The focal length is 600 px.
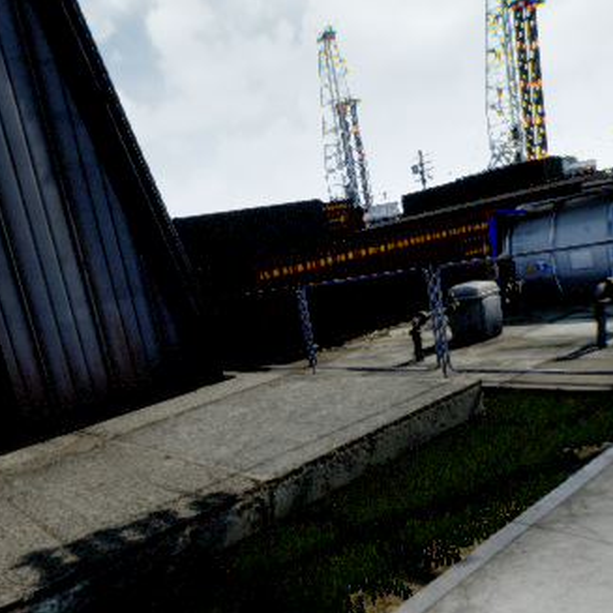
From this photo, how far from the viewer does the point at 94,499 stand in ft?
22.5

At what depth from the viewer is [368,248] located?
63.5 ft

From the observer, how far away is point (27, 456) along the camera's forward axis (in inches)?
378

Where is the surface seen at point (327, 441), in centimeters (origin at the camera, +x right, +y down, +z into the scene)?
(25, 179, 759)

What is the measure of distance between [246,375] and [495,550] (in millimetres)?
8780

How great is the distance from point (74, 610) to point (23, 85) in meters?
9.72

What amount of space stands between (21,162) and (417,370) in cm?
851

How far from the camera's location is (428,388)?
9.35m

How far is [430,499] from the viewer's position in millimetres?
6523

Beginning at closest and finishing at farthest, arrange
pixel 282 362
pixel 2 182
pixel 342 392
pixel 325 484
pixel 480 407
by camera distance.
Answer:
pixel 325 484
pixel 480 407
pixel 342 392
pixel 2 182
pixel 282 362

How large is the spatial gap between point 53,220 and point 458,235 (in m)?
15.0

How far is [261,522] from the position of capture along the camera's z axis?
6418 millimetres

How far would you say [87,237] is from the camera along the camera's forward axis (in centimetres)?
1182

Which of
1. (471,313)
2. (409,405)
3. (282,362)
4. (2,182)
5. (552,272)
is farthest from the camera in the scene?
(552,272)

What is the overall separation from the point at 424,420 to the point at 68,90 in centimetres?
906

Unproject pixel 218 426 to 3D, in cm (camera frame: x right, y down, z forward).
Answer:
(-143, 197, 933)

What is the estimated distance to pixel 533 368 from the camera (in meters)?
11.5

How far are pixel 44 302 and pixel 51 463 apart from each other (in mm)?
3522

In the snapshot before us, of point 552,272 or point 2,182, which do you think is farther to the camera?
point 552,272

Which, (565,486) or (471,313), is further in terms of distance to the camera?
(471,313)

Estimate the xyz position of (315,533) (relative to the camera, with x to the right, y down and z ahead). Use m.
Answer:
(0.10, 2.45, 6.12)

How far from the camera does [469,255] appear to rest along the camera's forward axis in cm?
2298

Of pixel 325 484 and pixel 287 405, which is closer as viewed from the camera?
pixel 325 484
